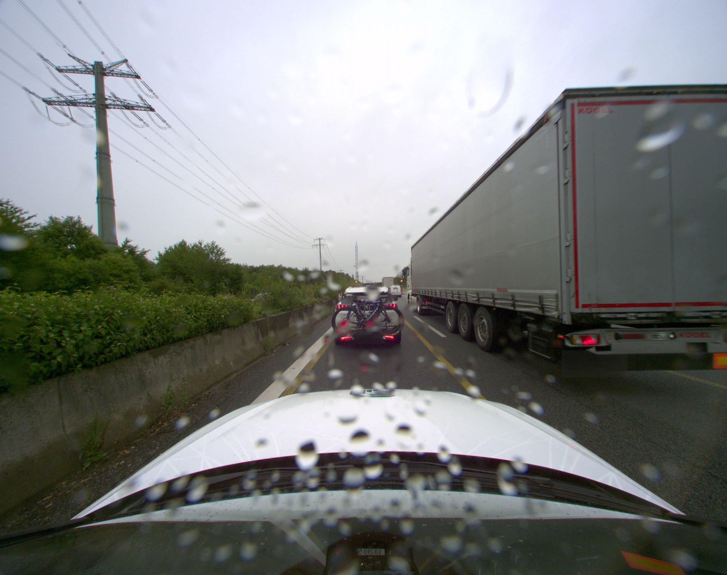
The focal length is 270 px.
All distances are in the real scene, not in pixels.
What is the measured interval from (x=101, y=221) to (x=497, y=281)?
10066cm

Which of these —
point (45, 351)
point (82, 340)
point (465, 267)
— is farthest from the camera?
point (465, 267)

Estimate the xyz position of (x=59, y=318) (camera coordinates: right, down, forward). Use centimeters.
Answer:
(-298, 31, 262)

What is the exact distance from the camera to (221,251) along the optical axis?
42.4 m

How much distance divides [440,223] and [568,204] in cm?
677

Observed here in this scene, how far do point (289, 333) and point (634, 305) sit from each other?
7.64 metres

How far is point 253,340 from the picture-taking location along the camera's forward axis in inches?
236

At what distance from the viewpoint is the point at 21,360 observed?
2060 mm

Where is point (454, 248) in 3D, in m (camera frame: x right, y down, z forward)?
(2.60, -1.12, 8.22)

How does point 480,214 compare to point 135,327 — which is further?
point 480,214

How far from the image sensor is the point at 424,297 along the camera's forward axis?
46.8 ft

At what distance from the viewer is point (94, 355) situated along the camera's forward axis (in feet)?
8.75

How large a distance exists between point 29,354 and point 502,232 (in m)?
6.27

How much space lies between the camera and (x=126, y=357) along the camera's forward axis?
118 inches

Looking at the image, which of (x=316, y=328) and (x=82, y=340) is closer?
(x=82, y=340)

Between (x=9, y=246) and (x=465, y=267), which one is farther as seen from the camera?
(x=9, y=246)

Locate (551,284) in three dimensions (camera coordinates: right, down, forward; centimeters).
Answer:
(256, -2, 380)

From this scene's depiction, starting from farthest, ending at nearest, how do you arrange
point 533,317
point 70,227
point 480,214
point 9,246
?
point 70,227
point 9,246
point 480,214
point 533,317

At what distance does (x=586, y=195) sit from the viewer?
3243mm

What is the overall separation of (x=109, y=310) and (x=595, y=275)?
5.40 m

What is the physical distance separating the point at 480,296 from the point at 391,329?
7.12 feet

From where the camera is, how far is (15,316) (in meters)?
2.21

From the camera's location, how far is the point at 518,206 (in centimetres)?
458
